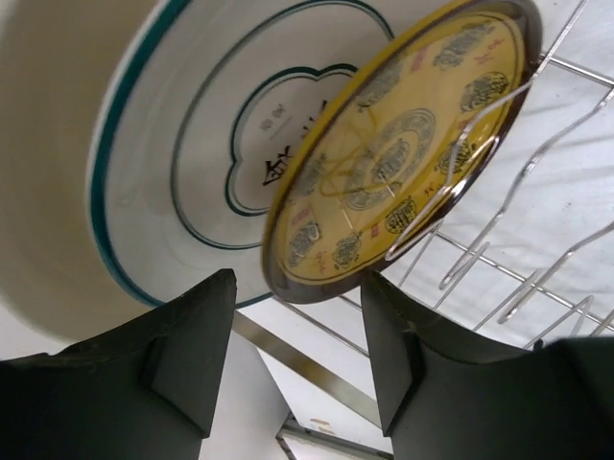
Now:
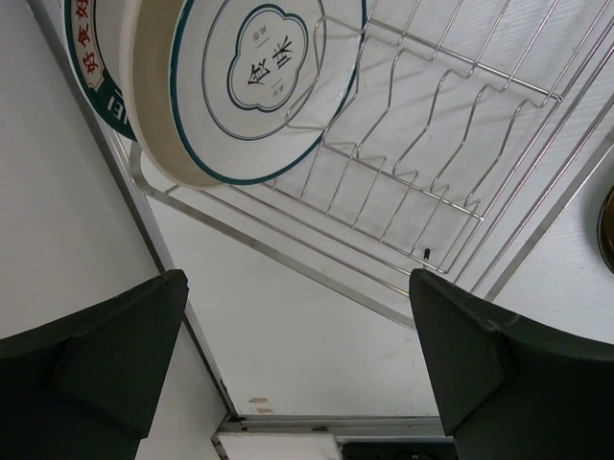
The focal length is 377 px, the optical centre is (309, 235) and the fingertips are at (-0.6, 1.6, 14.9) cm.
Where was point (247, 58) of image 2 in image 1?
[256, 158]
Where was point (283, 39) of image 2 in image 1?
[317, 108]
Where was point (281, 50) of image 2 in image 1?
[317, 122]
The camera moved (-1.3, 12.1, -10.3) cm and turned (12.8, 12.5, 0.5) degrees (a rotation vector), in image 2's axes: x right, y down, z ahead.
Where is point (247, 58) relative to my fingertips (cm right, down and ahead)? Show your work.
Match in image 1: (256, 158)
Lens distortion: small
With the camera's turn undone = (256, 158) rotated by (-12.8, -12.5, -0.5) degrees = (169, 243)
Parallax in y = 243 - 58 = 185 px
Pixels from centre = 243 - 235 = 8 px
Depth = (focal length × move down - pixels from centre × move ahead) / parallax = (377 × 12.1 - 8 × (-10.3)) / 185 = (4561.7 - (-82.4)) / 185 = 4644.1 / 185 = 25.1 cm
Right of the camera = (x - centre x) × depth / focal length = (247 - 309) × 25.1 / 377 = -4.1 cm
Down from the camera = (y - centre y) × depth / focal length = (58 - 235) × 25.1 / 377 = -11.8 cm
Offset = (right, down, depth) - fingertips = (-4.1, -11.8, 25.1) - (-0.6, 1.6, 14.9) = (-3.5, -13.4, 10.2) cm
Between the fingers? no
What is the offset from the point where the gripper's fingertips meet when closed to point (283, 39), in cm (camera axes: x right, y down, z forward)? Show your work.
Match in image 1: (317, 108)
Lens distortion: small
With the camera's turn undone = (317, 108) rotated by (-12.8, -12.5, -0.5) degrees = (234, 196)
Parallax in y = 196 - 39 = 157 px
Pixels from centre = 196 - 235 = -39 px
Depth = (focal length × move down - pixels from centre × move ahead) / parallax = (377 × 12.1 - (-39) × (-10.3)) / 157 = (4561.7 - 401.7) / 157 = 4160 / 157 = 26.5 cm
Right of the camera = (x - centre x) × depth / focal length = (283 - 309) × 26.5 / 377 = -1.8 cm
Down from the camera = (y - centre y) × depth / focal length = (39 - 235) × 26.5 / 377 = -13.8 cm
Offset = (right, down, depth) - fingertips = (-1.8, -13.8, 26.5) - (-0.6, 1.6, 14.9) = (-1.2, -15.4, 11.6) cm
Between the fingers? no
